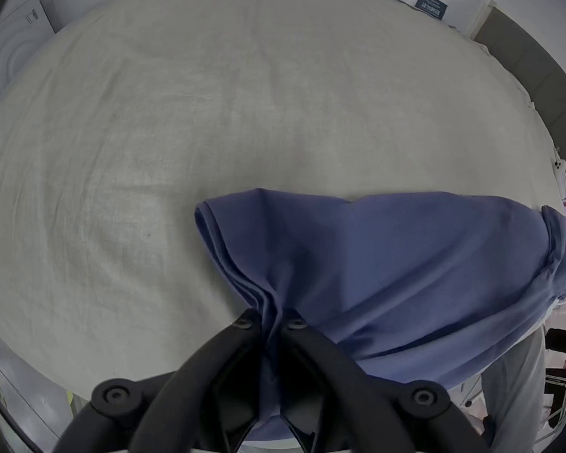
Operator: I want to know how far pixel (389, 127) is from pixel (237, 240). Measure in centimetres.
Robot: 16.7 cm
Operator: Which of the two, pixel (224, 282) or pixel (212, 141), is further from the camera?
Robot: Pixel (212, 141)
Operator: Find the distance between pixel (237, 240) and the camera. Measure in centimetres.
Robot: 11.2 cm
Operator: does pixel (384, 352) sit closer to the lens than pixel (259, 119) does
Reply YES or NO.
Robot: YES
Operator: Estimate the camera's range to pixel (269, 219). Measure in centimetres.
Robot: 12.3 cm
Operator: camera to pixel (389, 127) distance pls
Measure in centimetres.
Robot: 16.7 cm
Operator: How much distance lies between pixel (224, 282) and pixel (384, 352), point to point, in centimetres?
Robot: 11.6 cm
